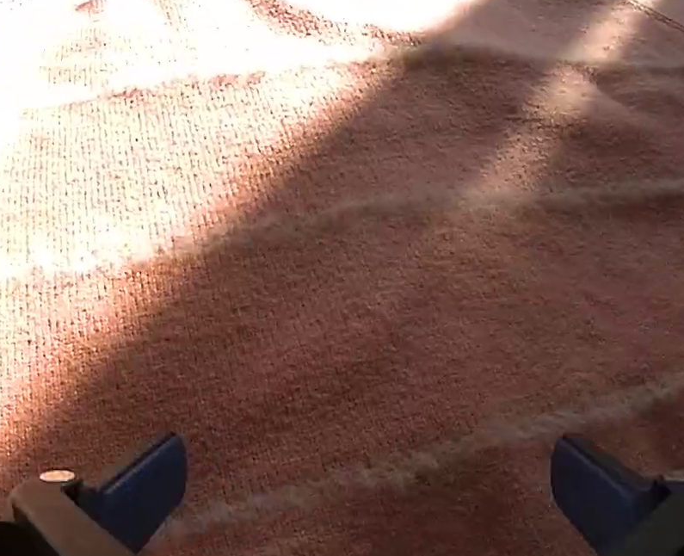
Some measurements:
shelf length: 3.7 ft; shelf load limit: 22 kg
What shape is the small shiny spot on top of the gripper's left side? A flattened oval
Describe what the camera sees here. A reddish-pink fabric with pale stripes fills the view. Bright light washes out the upper left, while much of the rest is in shadow. Two dark blue gripper fingers reach in from the bottom corners, with nothing held between them.
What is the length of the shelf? The shelf is 3.7 ft long.
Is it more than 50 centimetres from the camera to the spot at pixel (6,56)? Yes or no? no
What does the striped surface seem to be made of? It seems to be made of a soft, textured fabric.
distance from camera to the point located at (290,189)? 22.4 centimetres
